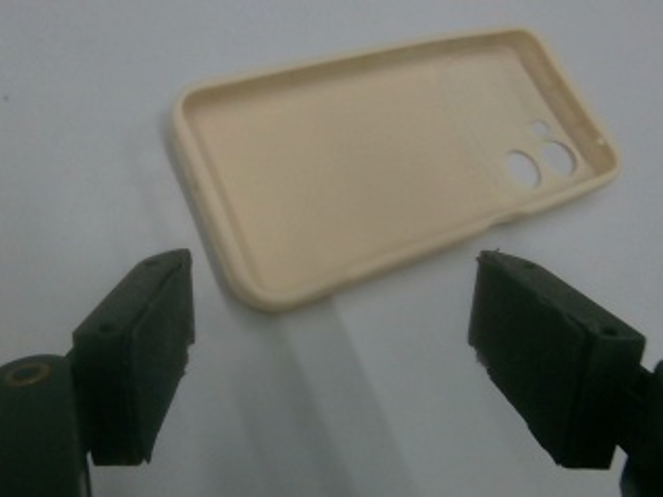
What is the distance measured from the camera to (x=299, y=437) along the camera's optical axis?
131mm

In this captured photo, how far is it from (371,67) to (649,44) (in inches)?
6.59

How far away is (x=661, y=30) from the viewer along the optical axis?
0.261m

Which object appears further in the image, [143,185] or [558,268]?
[558,268]

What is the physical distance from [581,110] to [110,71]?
194mm

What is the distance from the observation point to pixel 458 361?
0.155 meters

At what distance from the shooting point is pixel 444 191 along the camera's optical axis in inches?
6.98

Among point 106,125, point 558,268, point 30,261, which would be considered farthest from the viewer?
point 558,268

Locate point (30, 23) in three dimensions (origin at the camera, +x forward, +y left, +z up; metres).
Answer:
(0.148, 0.105, 0.079)

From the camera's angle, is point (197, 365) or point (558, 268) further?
point (558, 268)

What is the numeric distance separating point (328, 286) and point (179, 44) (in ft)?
0.348

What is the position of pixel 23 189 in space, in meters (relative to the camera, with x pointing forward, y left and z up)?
(0.129, 0.094, 0.018)

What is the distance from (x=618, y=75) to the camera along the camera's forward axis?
236 mm

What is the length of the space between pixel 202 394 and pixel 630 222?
0.616 feet

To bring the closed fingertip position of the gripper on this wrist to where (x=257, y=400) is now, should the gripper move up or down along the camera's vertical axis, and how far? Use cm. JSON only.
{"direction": "down", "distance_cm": 3.8}

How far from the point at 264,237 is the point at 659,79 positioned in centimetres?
22.8

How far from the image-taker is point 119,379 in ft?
0.204

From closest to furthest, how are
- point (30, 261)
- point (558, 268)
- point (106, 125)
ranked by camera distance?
1. point (30, 261)
2. point (106, 125)
3. point (558, 268)

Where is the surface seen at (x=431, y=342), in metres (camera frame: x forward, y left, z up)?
(0.154, -0.033, -0.032)

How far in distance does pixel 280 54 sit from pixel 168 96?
0.049 meters

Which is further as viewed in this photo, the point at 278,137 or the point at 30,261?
the point at 278,137

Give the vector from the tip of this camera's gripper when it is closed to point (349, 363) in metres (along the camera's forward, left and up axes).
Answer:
(0.030, -0.007, -0.030)

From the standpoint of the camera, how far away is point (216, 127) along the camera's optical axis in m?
0.157

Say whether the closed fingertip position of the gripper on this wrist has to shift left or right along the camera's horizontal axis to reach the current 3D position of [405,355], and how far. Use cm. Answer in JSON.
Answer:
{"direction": "right", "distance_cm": 2.5}

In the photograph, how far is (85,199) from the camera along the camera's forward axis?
134 millimetres

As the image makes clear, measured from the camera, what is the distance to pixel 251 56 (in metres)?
0.172

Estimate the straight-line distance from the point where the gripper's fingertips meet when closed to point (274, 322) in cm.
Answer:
3.6
